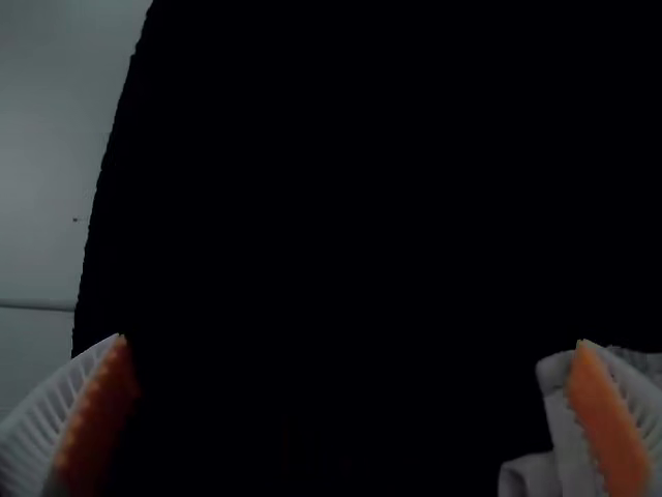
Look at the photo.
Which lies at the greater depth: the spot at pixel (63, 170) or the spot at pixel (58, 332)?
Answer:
The spot at pixel (63, 170).
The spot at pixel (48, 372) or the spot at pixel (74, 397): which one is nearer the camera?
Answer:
The spot at pixel (74, 397).
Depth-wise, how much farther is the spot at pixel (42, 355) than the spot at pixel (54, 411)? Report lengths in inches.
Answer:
4.3 in.
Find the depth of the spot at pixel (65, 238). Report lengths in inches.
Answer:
8.6 in.
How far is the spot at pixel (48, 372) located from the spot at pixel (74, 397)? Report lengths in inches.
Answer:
4.9 in.
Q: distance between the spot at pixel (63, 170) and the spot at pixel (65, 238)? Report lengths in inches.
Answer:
1.5 in.
